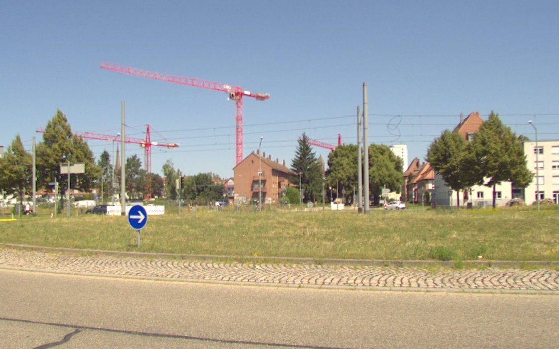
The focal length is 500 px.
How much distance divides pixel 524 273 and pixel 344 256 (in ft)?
9.87

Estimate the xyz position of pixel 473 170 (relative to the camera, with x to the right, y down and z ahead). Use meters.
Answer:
(24.34, -0.39, 67.72)

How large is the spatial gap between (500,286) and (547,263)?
7.59 ft

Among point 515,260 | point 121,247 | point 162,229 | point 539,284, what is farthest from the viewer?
point 162,229

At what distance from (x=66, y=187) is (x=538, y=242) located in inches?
2689

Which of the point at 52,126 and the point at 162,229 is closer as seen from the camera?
the point at 162,229

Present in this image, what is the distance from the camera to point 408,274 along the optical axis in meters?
8.77

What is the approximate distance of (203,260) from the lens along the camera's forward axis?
1019cm

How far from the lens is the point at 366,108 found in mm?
34089

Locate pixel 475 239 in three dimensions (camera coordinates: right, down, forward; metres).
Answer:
(5.09, 1.67, 13.98)

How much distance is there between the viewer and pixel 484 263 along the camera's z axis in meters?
9.56

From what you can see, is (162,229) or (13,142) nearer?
(162,229)

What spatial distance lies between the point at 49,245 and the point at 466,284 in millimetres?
10129

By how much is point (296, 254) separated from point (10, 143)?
77889mm

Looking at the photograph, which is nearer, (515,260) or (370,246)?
(515,260)

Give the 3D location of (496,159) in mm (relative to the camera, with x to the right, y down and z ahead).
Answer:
(25572, -1693, 63949)

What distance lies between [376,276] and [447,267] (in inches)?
64.5

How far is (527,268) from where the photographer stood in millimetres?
9339

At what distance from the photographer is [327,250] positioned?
10702 mm

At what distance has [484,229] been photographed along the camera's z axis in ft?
57.8

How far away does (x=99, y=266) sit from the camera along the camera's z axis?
9751mm

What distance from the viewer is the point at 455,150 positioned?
7704 centimetres

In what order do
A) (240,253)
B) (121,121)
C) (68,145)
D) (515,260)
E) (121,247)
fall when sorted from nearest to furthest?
(515,260) < (240,253) < (121,247) < (121,121) < (68,145)
